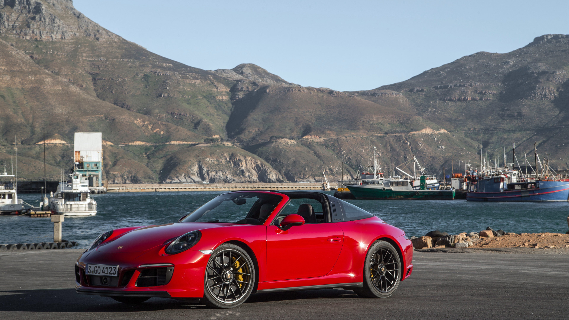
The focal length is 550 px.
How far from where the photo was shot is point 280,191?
7824 mm

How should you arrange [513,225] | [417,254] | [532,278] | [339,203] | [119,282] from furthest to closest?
[513,225] → [417,254] → [532,278] → [339,203] → [119,282]

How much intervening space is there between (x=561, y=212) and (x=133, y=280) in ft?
241

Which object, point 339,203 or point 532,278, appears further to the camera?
point 532,278

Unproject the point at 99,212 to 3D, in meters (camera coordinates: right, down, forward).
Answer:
(-25.03, 7.19, 74.56)

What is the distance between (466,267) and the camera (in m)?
11.6

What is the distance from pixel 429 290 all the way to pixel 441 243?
37.8 feet

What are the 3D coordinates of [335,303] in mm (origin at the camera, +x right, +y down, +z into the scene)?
(670, 1877, 7176)

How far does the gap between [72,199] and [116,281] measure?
70.8m

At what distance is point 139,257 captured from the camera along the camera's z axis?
6129mm

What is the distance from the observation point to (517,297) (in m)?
7.54

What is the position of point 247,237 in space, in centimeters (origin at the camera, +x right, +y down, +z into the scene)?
(-45, 93, 660)

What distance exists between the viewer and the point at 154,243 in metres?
6.30

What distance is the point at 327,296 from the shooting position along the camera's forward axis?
25.8ft

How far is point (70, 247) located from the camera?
24.0m

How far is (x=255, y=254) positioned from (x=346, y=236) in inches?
55.9

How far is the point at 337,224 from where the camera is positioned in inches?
295

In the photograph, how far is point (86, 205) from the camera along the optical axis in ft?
226

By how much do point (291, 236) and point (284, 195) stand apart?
0.67 m

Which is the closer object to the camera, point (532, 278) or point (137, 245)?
point (137, 245)

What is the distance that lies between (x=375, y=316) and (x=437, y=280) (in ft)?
11.9

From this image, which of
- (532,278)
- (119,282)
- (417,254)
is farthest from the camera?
(417,254)

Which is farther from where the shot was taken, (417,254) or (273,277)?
(417,254)
